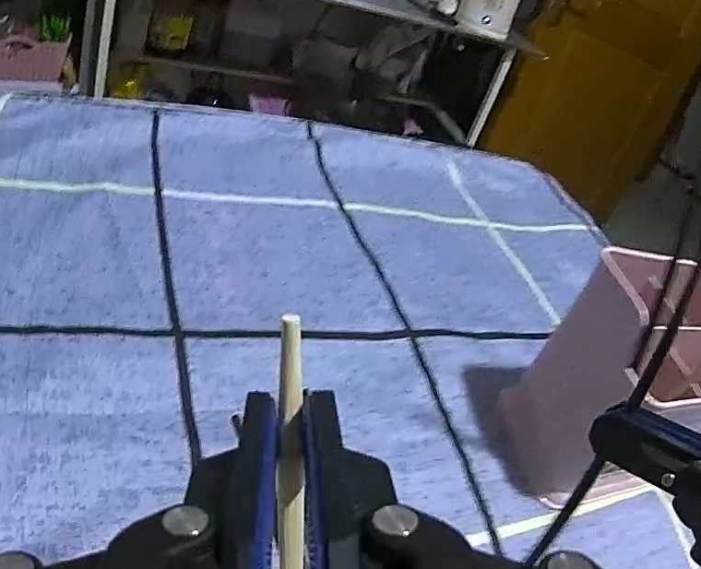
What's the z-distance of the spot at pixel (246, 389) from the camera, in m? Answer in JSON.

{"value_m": 0.329}

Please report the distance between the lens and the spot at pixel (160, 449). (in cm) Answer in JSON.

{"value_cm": 27.9}

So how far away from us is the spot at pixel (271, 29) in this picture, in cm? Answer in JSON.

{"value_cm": 146.1}

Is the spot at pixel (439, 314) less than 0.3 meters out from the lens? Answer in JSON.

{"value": false}

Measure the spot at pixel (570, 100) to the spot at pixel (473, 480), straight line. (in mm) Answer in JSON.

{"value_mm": 1640}

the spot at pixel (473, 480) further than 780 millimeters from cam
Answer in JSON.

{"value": false}

